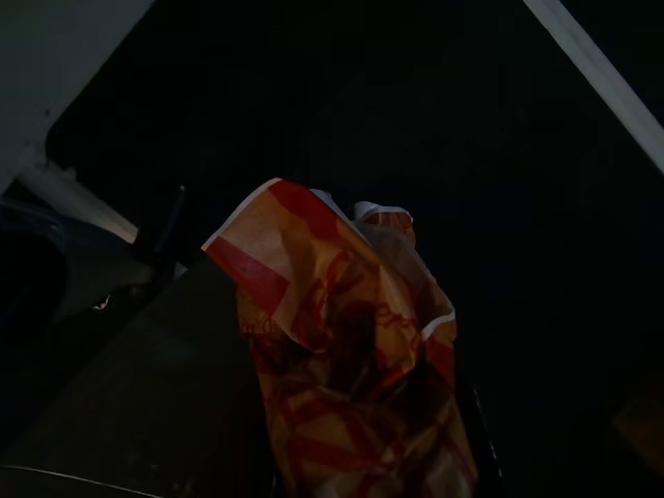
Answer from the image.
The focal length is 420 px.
Input: How far does the surface at column 439, row 67 lie from the point of view of this shot?
Output: 22.4 inches
Input: What's the distance from my viewpoint to the surface at column 487, row 287?
Output: 23.4 inches
Input: Estimate how far from the lens the surface at column 128, row 272 is.
Output: 19.8 inches
Input: Please report the distance between the lens and the surface at column 422, row 117.
Output: 22.7 inches
